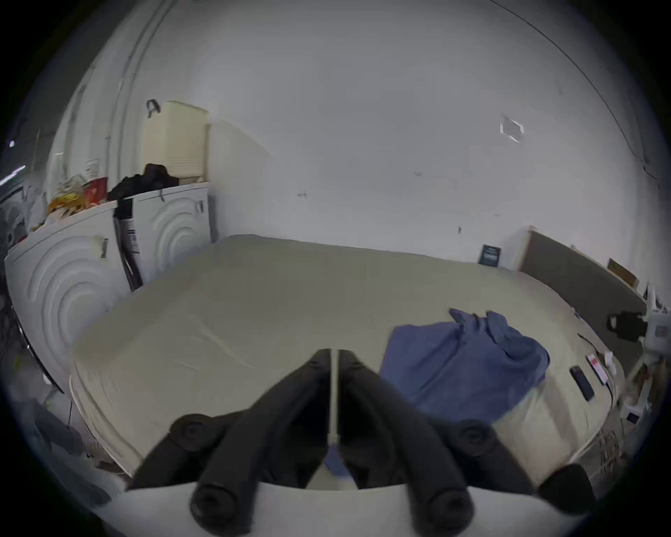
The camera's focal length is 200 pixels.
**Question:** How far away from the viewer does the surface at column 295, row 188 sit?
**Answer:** I'd say 107.2 cm.

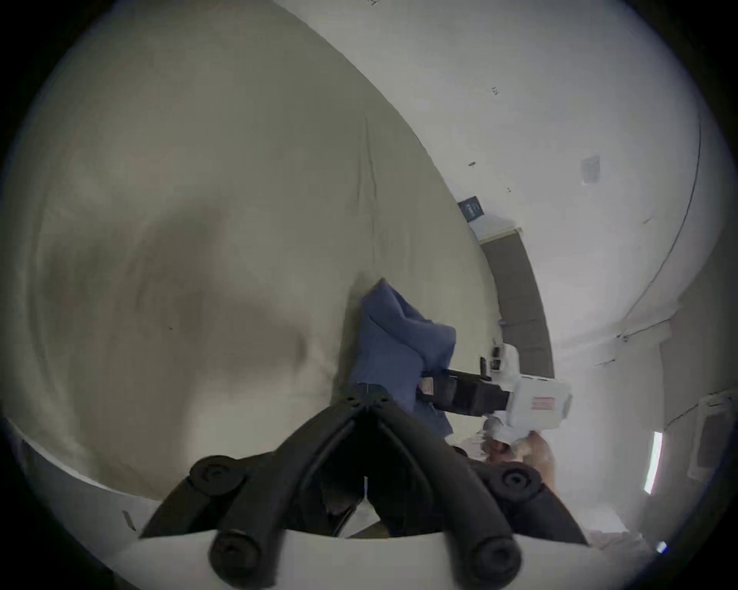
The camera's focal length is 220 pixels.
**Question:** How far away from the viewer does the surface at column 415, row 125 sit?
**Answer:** I'd say 81.4 cm.

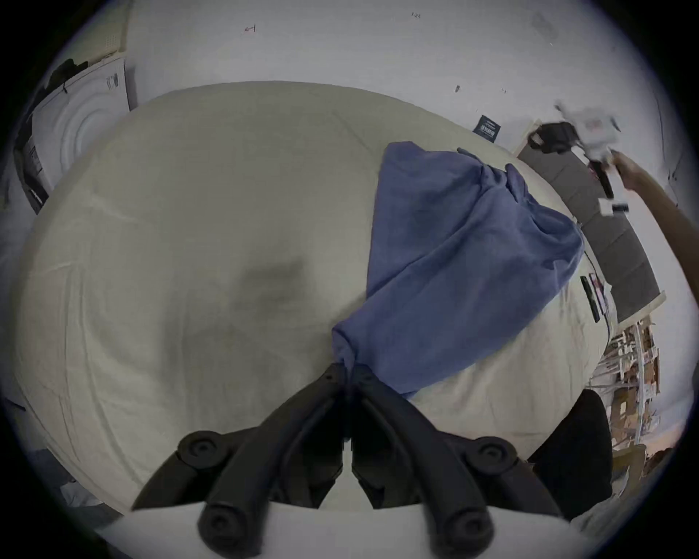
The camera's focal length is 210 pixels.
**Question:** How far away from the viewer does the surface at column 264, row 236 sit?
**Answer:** I'd say 15.4 cm.

